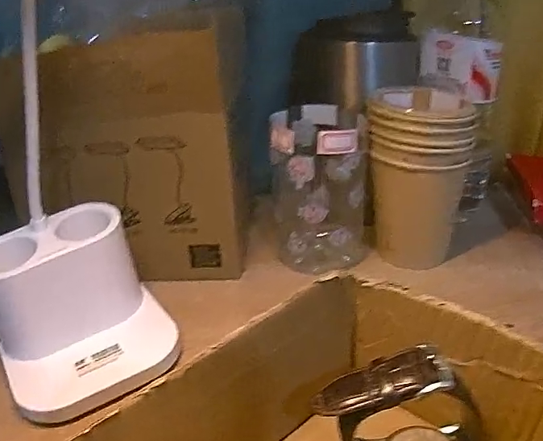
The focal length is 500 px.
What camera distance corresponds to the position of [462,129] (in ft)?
0.96

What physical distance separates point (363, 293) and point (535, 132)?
31.9 cm

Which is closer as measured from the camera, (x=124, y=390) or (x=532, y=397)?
(x=532, y=397)

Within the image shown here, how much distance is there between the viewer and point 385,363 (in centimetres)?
17.0

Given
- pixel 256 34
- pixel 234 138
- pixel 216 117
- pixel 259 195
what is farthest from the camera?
pixel 259 195

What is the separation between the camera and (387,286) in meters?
0.21

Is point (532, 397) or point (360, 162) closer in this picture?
point (532, 397)

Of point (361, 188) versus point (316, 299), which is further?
point (361, 188)

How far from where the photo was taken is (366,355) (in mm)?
234

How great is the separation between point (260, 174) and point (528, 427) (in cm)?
30.7

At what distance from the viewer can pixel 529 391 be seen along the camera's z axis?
0.562 ft

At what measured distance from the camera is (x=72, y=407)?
0.23m

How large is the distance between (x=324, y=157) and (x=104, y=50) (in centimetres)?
14.3

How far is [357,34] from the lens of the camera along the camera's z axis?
1.113 ft

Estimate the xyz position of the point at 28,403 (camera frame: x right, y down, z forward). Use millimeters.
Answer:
(-131, 92, 230)

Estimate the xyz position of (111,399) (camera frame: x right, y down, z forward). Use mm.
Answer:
(-86, 93, 243)

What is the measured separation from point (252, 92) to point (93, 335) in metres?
0.23

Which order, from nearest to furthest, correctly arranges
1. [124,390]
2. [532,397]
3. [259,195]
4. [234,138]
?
[532,397], [124,390], [234,138], [259,195]

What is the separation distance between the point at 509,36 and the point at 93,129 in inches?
13.25

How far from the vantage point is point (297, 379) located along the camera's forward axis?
21.6 centimetres

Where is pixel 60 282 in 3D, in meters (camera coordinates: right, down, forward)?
(-0.116, 0.030, 0.256)

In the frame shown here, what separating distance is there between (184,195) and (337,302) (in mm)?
137

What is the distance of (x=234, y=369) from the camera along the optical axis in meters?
0.19
